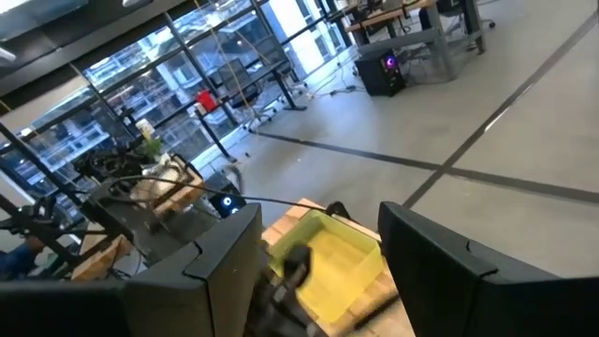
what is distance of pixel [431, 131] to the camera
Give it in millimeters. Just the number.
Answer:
2544
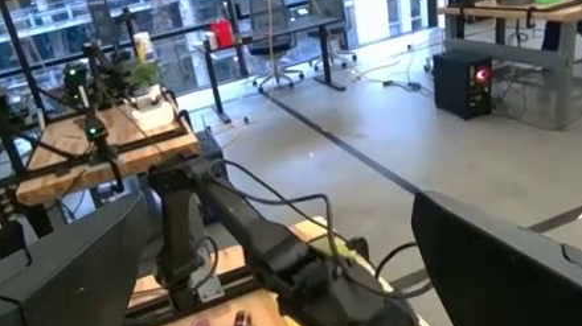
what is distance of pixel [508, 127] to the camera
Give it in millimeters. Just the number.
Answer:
3439
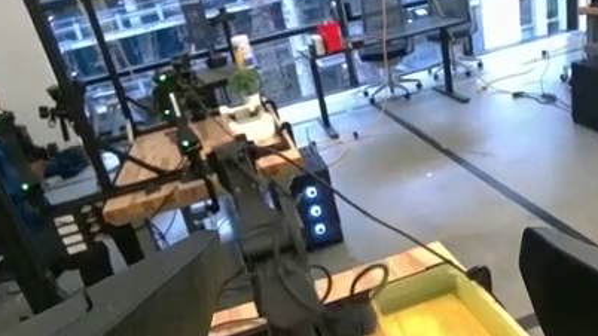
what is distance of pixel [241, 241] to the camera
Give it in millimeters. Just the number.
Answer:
613
